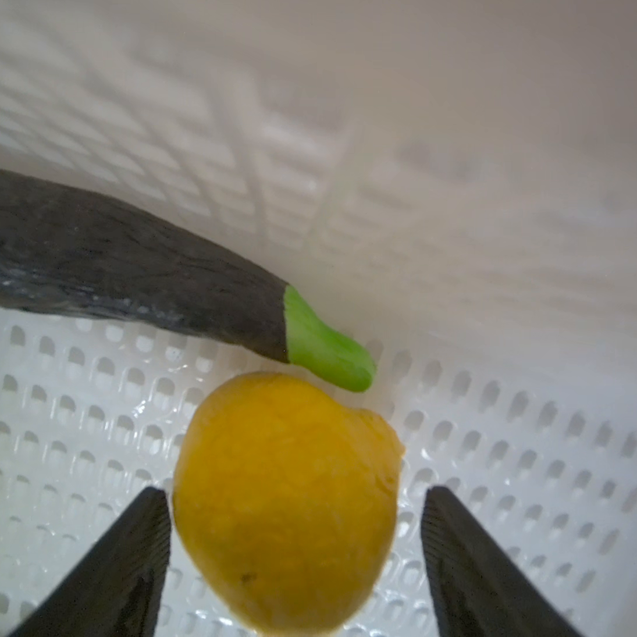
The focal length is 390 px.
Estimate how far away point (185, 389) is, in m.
0.122
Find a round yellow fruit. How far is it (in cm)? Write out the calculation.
Position in the image: (288, 463)
Opposite edges: (178, 459), (387, 553)
Size in the image = sqrt((387 - 178)^2 + (553 - 459)^2) = 229 px
Actual size ≈ 4.9 cm
Distance from the camera = focal length * actual size / size in the image = 390 * 4.9 / 229 = 8.3 cm
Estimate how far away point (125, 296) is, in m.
0.090
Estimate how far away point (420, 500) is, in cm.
12.6
